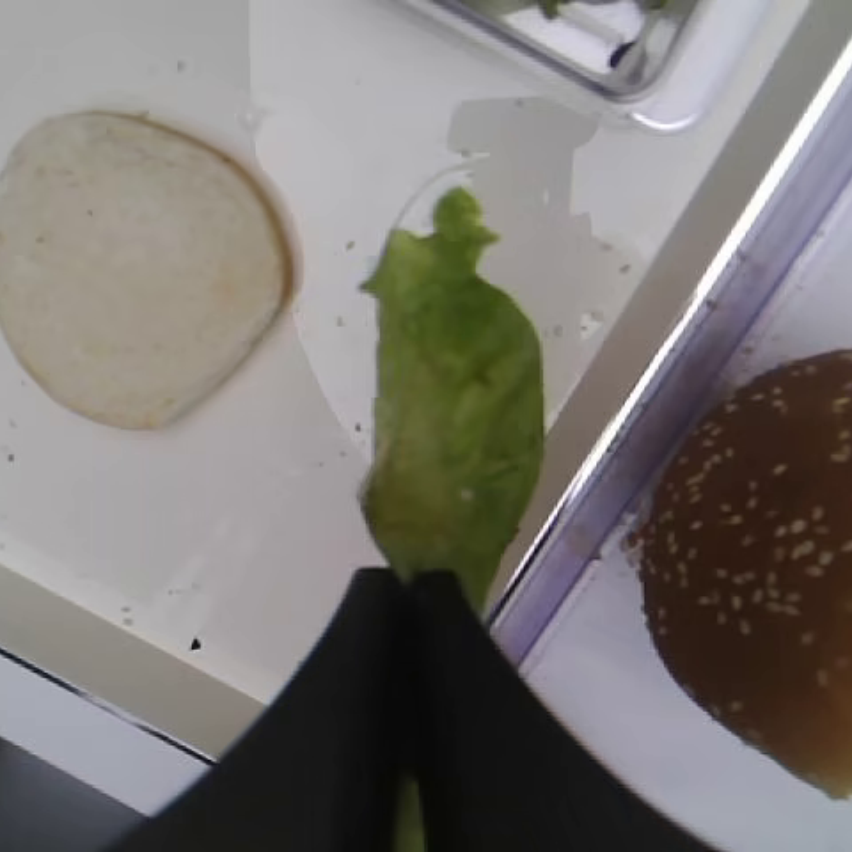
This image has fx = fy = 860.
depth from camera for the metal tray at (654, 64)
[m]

Looking through the camera, the metal tray at (654, 64) is about 0.223 metres away.

